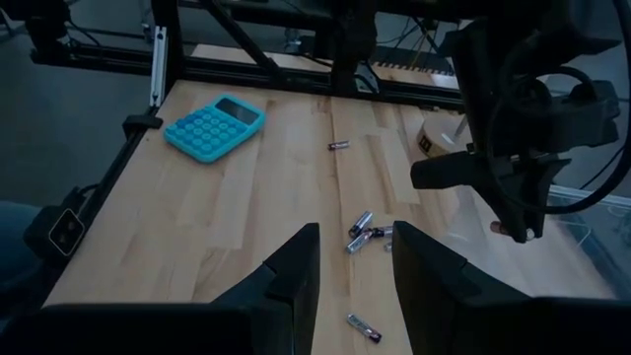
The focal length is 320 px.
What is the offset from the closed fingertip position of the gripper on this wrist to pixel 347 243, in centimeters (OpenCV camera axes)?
(2.9, 7.0, 33.9)

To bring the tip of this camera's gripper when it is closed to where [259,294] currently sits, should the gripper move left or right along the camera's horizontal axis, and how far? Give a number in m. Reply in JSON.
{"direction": "left", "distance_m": 0.022}

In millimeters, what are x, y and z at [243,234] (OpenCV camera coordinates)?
(-103, 74, 434)

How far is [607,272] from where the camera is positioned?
46.5 cm

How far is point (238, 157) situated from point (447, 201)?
35.7 cm

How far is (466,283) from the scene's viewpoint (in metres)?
0.064

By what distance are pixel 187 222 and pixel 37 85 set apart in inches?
82.96

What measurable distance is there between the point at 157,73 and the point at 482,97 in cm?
56.7

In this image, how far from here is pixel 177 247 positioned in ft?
1.329

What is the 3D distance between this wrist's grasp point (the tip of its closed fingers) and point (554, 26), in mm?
230

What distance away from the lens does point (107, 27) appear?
101.84 inches

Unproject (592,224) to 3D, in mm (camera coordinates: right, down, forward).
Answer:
(388, 64, 453)

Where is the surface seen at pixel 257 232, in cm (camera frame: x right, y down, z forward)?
(-8.4, 7.2, 43.9)

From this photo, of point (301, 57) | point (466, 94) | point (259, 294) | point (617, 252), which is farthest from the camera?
point (301, 57)

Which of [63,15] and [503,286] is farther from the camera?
[63,15]

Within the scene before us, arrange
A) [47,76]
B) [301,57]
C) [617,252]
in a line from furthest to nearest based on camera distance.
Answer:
1. [47,76]
2. [301,57]
3. [617,252]

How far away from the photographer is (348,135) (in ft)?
2.063

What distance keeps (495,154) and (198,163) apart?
41.9cm

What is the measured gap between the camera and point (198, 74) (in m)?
0.680

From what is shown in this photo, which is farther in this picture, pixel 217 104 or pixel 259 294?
pixel 217 104

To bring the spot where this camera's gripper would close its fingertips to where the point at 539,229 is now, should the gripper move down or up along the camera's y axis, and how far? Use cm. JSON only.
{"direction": "down", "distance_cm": 3.0}

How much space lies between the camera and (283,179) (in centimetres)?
51.6

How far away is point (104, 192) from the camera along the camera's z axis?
1.467 ft

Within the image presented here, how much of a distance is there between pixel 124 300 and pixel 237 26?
51.4 centimetres

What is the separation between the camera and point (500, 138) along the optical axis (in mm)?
287
